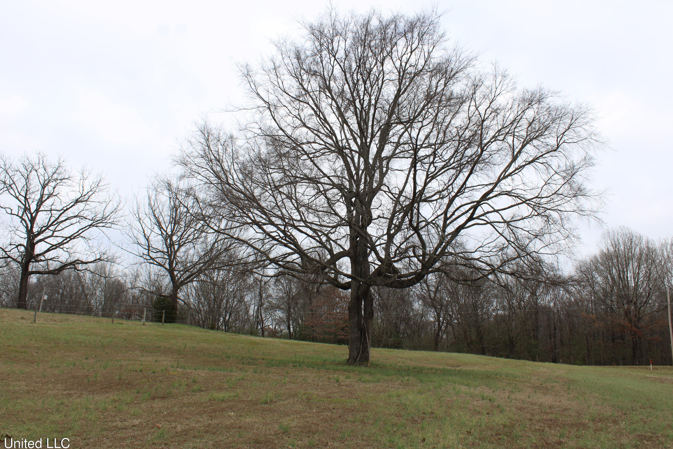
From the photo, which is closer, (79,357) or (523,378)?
(79,357)

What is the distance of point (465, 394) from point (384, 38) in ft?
39.5

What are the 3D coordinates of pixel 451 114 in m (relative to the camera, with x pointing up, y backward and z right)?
(3.77, -13.72, 3.94)

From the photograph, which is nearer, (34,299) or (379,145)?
(379,145)

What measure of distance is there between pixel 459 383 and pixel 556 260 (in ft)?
16.0

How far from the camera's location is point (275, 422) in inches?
271

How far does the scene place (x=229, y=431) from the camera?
623 cm

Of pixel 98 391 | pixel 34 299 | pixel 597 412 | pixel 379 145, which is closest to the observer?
pixel 98 391

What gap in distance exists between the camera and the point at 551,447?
679cm

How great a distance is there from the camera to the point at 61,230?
32135 millimetres

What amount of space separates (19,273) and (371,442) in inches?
2472

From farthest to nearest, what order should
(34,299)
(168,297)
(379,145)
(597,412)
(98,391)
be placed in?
(34,299) > (168,297) > (379,145) > (597,412) > (98,391)

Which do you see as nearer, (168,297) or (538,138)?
(538,138)

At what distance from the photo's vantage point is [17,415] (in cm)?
631

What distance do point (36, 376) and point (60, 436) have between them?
5.02 m

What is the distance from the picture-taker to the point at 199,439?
19.1 feet

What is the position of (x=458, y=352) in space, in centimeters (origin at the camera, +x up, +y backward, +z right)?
(-1497, -4705, 1436)

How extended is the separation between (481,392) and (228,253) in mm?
8806

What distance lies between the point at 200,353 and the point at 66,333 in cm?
678

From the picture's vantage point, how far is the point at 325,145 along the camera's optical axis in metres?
15.4

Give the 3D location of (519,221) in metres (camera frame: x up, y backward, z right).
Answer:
(0.12, -12.81, 5.85)

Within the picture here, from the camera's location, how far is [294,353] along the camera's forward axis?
1933 centimetres

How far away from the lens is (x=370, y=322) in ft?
50.3
